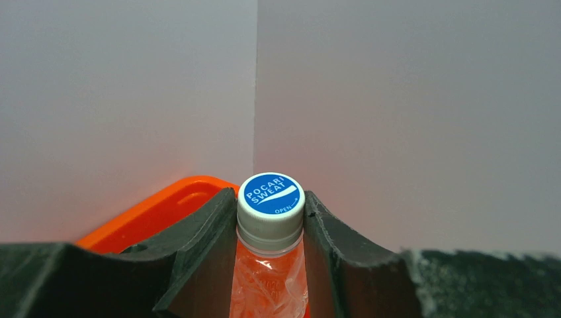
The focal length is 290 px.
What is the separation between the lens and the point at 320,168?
0.527m

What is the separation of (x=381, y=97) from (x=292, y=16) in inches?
7.14

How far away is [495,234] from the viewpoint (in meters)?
0.411

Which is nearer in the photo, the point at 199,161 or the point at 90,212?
the point at 90,212

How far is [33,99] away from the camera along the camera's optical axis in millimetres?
249

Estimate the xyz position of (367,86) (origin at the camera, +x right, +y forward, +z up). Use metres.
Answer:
(0.127, 0.410, 0.109)

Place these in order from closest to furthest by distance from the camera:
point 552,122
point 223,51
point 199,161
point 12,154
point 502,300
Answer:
1. point 502,300
2. point 12,154
3. point 552,122
4. point 223,51
5. point 199,161

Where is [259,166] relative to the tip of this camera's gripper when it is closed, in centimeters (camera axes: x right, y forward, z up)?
(-3.6, 45.9, 0.8)

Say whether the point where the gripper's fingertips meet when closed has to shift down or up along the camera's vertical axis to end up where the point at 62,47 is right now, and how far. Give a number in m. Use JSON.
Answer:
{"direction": "up", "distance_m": 0.121}

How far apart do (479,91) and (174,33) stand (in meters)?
0.377

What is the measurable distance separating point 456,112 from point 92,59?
42.1cm

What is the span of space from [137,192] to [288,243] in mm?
326

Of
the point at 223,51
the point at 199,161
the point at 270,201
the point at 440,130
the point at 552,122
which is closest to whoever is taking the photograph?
the point at 270,201

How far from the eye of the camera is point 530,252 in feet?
1.292

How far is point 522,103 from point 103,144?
475mm

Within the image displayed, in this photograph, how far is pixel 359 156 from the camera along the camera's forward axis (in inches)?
18.48

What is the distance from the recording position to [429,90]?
0.367 meters

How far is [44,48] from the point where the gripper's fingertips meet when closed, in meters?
0.247

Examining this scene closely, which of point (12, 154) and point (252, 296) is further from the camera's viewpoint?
point (12, 154)

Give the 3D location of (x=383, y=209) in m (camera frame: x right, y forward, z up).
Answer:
(0.181, 0.494, -0.081)

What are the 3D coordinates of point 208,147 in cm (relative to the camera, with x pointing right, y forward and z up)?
(-11.7, 48.0, 2.5)

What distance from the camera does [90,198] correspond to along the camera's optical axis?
1.075 ft

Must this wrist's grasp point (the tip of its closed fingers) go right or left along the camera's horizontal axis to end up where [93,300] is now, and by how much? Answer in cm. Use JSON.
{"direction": "left", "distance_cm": 2.1}

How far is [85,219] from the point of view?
33.0cm

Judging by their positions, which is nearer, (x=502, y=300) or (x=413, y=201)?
(x=502, y=300)

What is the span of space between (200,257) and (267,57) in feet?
1.498

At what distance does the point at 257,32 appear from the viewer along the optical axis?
47.7cm
